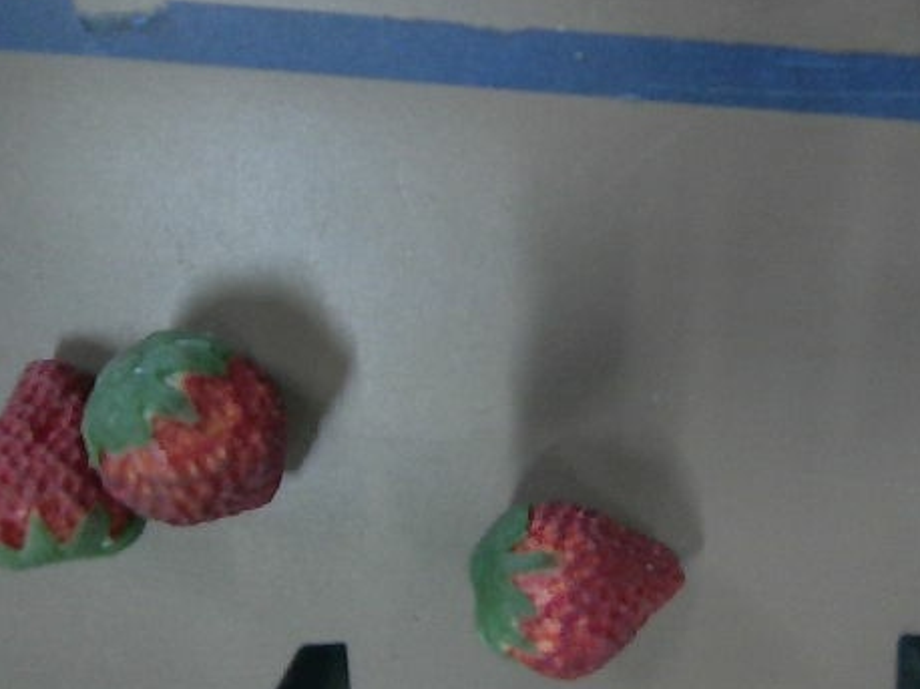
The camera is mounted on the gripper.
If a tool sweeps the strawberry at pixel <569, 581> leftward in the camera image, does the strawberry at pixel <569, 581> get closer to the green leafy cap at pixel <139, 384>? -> Yes
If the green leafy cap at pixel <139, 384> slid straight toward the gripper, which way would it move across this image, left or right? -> Right
